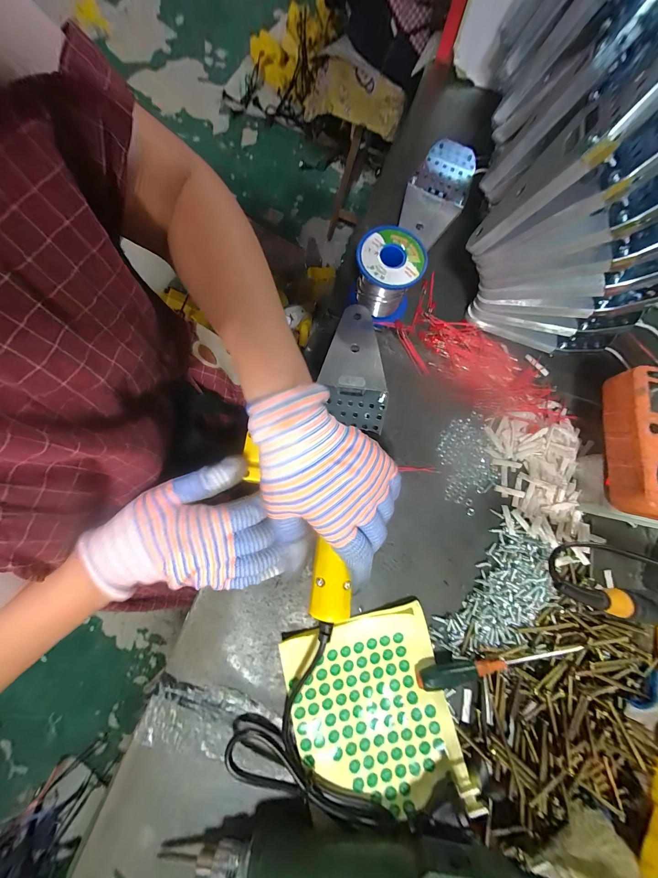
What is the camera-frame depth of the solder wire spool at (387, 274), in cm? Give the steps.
Edges: (391, 225), (391, 322)
True size across the line of sight ≈ 9.9 cm
Size in pixels = 322 - 225 = 97 px
Focal length ≈ 290 px
Distance from the camera = focal length · true size / size in pixels = 290 · 9.9 / 97 = 29.6 cm
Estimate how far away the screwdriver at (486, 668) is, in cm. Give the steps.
Edges: (424, 666), (582, 650)
True size across the line of sight ≈ 13.7 cm
Size in pixels = √((582 - 424)² + (666 - 650)²) = 159 px
Distance from the camera = focal length · true size / size in pixels = 290 · 13.7 / 159 = 25.0 cm
